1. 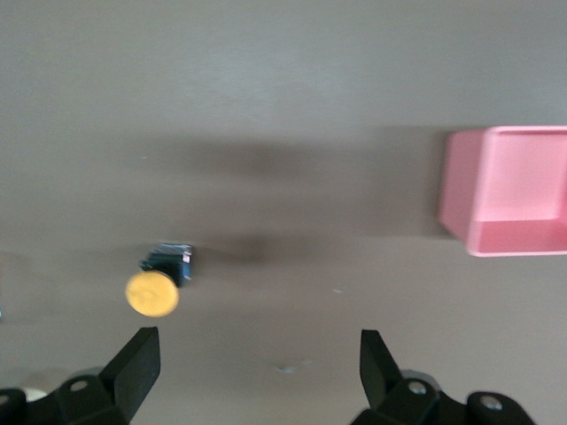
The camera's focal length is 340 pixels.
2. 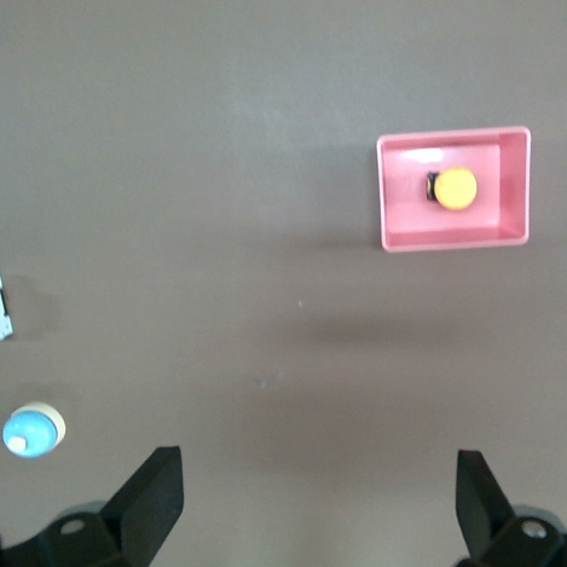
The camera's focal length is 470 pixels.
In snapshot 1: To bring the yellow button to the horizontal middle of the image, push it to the right.
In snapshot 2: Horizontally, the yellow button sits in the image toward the right.
